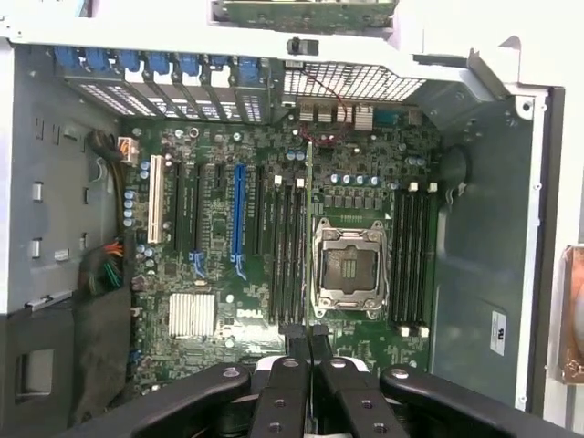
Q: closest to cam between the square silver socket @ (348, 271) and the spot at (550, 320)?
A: The spot at (550, 320)
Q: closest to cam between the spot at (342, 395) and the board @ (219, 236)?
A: The spot at (342, 395)
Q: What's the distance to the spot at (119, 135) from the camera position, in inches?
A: 14.1 inches
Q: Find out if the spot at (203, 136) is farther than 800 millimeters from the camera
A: No
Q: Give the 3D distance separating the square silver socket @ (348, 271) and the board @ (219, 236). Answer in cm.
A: 13.7 centimeters
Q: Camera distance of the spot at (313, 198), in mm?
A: 370 millimeters
